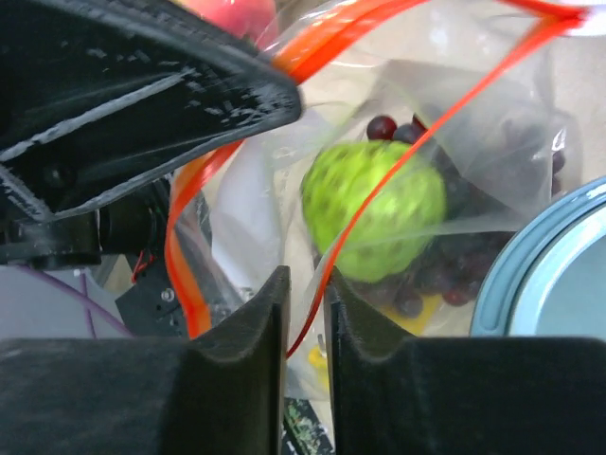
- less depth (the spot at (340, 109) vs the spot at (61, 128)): spot at (61, 128)
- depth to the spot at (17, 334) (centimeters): 50
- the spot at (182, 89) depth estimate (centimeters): 10
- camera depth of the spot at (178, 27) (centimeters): 9
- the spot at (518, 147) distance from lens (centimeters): 25
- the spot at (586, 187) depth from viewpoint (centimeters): 11
